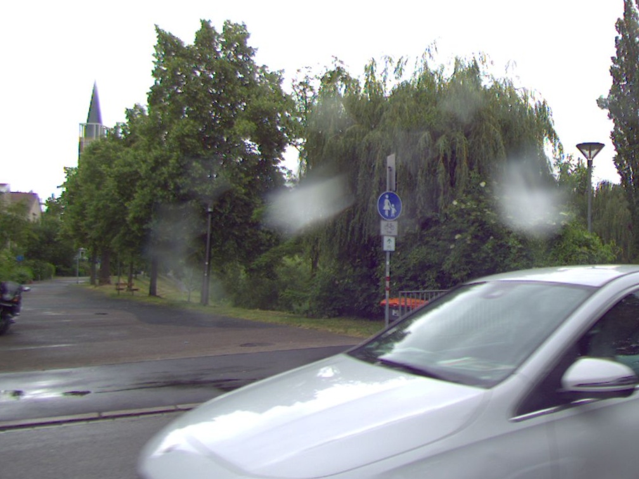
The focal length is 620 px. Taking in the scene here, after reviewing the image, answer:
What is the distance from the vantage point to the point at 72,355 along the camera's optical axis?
11.4 metres

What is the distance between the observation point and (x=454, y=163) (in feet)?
52.1

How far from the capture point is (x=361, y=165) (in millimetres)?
17659

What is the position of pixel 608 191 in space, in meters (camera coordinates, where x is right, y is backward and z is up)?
(32.01, -65.50, 5.30)

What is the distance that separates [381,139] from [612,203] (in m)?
54.4

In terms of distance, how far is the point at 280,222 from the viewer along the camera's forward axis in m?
32.1

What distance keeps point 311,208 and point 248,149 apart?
400 inches

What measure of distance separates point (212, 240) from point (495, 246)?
20262 millimetres

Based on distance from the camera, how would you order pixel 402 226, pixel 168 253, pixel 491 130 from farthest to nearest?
pixel 168 253
pixel 402 226
pixel 491 130

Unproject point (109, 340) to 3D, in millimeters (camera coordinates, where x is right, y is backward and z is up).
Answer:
(-4178, -13538, -1990)

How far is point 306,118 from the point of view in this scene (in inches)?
824

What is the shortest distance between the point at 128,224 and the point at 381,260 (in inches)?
977

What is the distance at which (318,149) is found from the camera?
20.7m

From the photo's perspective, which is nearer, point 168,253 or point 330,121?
point 330,121

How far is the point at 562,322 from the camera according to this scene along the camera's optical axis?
4.29 m

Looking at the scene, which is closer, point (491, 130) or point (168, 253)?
point (491, 130)

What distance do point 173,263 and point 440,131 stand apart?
33.1m

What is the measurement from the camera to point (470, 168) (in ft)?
52.0

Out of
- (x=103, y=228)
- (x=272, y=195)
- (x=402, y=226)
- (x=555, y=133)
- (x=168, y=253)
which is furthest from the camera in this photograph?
(x=168, y=253)

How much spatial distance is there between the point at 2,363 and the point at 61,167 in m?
57.4

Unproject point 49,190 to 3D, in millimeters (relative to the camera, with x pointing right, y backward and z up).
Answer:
(-25827, -66557, 4568)

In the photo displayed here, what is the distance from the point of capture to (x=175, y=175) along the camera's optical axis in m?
29.2

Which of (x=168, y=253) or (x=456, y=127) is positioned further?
(x=168, y=253)
